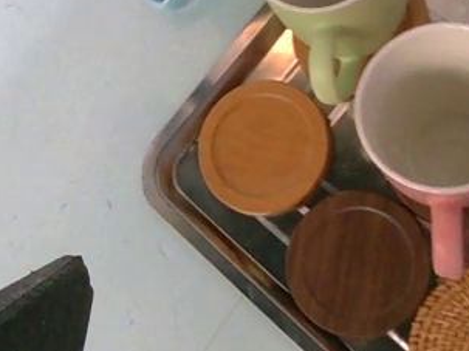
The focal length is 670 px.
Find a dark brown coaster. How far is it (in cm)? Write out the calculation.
Location: (359, 246)
Edge pixels: (359, 192), (359, 337)
Size in the image = 337 - 192 = 145 px
Physical size ≈ 8.9 cm
Distance from the camera = focal length × physical size / size in the image = 670 × 8.9 / 145 = 41.1 cm
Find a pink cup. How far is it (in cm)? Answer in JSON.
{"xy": [446, 102], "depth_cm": 38.3}
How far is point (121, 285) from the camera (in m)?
0.459
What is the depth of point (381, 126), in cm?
34.4
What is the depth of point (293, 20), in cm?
34.4
